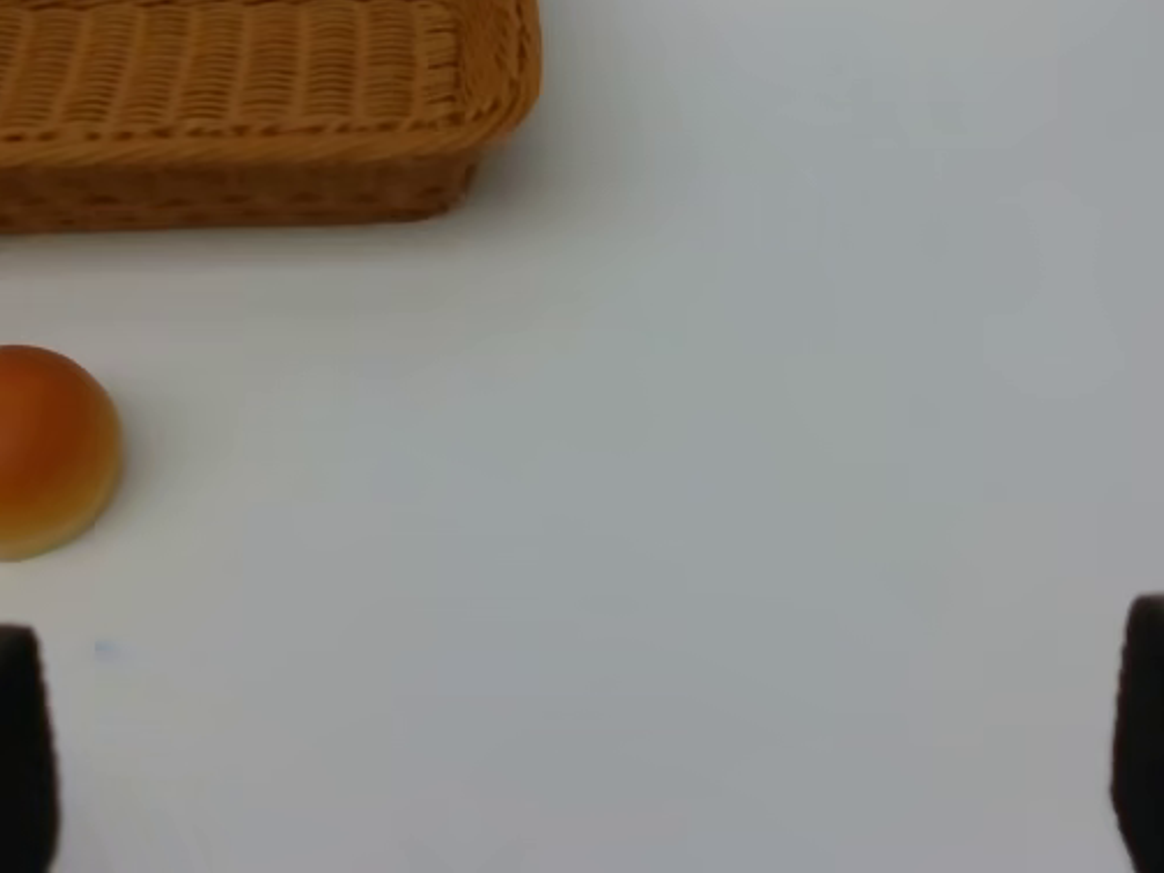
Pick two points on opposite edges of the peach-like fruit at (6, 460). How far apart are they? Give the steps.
True size: about 6.6 cm
Endpoints: (6, 346), (6, 559)
Apparent size = 559 - 346 = 213 px
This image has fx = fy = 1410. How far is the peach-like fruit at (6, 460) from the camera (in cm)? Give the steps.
Distance from the camera = focal length * true size / apparent size = 1410 * 6.6 / 213 = 43.7 cm
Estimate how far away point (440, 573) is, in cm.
44.7
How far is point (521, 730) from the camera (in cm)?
41.1
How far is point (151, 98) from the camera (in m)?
0.603
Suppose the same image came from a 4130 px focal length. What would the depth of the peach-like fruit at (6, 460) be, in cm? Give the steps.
Distance from the camera = focal length * true size / apparent size = 4130 * 6.6 / 213 = 128.0 cm
